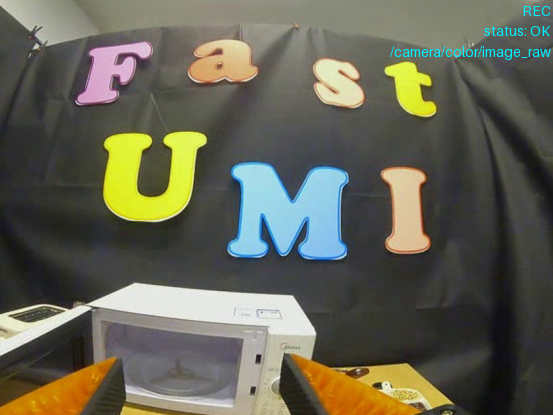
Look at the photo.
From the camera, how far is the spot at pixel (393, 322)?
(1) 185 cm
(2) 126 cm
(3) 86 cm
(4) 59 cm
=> (3) 86 cm
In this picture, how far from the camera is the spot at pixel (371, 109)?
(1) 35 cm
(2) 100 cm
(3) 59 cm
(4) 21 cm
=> (2) 100 cm
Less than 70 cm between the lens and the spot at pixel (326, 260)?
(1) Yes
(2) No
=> (2) No
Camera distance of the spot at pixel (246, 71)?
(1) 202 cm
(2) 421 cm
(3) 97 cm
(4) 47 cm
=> (3) 97 cm
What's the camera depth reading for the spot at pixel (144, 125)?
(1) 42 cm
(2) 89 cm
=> (2) 89 cm
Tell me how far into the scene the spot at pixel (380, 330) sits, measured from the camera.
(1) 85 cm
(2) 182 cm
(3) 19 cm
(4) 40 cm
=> (1) 85 cm
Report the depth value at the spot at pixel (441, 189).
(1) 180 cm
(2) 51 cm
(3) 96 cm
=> (3) 96 cm
